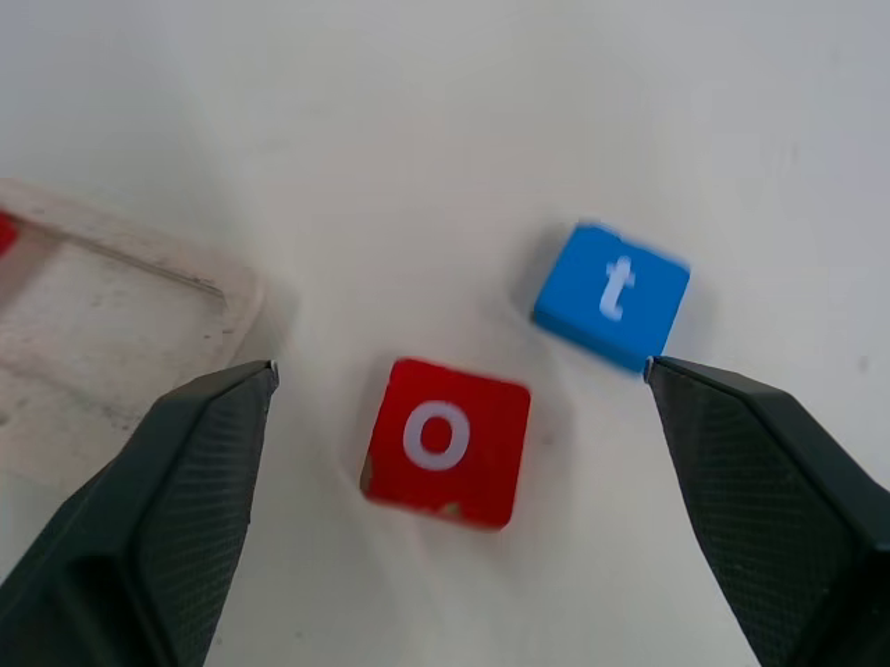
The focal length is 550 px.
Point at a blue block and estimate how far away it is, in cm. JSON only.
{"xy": [609, 298], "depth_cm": 13.7}
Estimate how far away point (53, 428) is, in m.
0.12
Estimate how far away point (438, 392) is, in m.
0.13
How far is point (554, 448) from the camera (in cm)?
12.4
